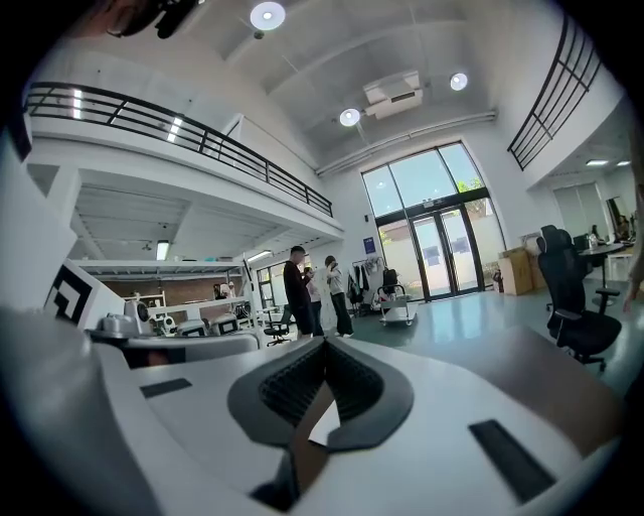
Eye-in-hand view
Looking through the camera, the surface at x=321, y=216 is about 3.51 metres away.
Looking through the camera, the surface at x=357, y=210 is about 4.42 metres away.
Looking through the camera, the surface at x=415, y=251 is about 3.84 metres away.
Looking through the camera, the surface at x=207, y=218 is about 2.20 metres away.
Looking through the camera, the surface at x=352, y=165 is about 4.53 metres away.
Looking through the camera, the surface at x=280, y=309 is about 5.84 metres away.
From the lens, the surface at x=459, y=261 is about 3.28 metres away.
